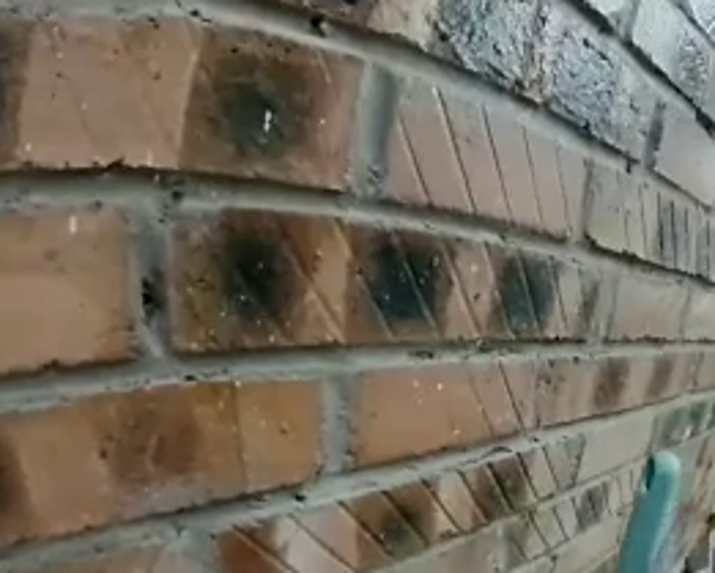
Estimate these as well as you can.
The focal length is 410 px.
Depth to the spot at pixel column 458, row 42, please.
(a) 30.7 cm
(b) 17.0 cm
b
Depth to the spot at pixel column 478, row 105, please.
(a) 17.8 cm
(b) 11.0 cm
a
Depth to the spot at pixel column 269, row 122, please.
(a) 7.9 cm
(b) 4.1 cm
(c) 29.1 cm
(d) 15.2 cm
d
